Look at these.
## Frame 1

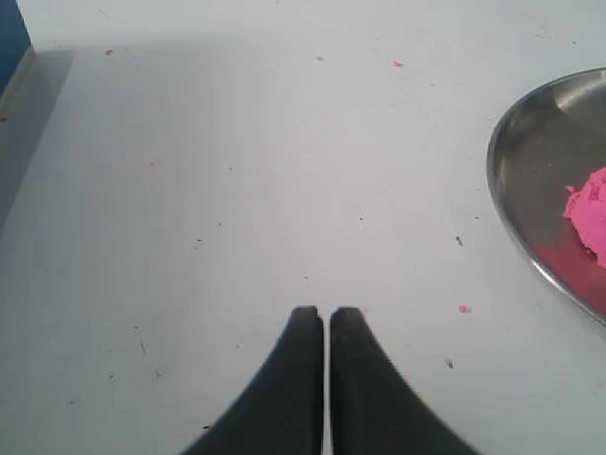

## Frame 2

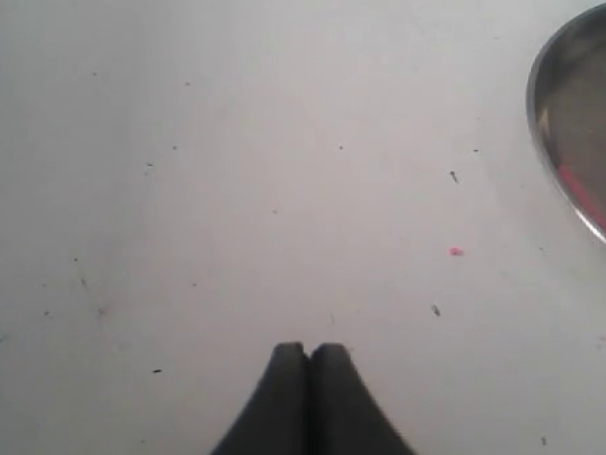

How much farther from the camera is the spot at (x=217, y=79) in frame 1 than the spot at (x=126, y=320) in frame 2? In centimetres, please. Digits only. 20.0
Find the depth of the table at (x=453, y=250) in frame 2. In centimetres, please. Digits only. 27.4
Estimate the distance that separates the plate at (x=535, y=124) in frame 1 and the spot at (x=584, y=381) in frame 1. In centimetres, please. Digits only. 18.1
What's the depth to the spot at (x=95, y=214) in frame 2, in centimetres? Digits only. 28.4
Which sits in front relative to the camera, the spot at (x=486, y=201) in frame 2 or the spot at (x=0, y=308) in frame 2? spot at (x=0, y=308) in frame 2
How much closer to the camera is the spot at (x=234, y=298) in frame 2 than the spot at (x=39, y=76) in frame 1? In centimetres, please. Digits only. 20.7
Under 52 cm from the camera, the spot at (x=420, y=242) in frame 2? yep
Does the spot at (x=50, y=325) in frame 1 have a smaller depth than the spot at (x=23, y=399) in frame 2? nope
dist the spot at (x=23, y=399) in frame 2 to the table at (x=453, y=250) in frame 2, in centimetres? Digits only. 17.2
